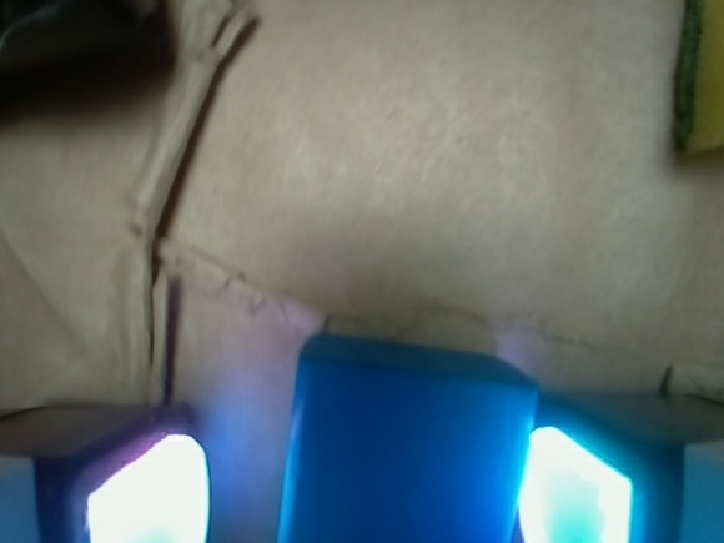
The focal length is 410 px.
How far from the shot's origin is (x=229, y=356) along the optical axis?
82 mm

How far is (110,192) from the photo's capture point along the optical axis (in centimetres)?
7.8

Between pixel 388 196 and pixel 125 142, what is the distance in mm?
53

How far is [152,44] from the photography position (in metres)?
0.077

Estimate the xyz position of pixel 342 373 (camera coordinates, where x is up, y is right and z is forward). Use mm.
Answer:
(-15, -3, 61)

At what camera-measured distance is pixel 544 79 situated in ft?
0.251

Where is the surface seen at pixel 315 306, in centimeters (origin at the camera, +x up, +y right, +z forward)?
(-0.7, -0.9, 8.0)

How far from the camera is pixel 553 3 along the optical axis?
76 millimetres

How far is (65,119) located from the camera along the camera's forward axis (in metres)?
0.078

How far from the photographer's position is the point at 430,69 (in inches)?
3.04

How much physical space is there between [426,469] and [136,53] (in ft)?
0.302

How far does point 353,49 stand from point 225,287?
5.2 centimetres

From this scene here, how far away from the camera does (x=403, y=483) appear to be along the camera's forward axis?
6.1 cm

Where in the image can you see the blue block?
(400, 461)

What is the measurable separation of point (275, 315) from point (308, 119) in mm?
38
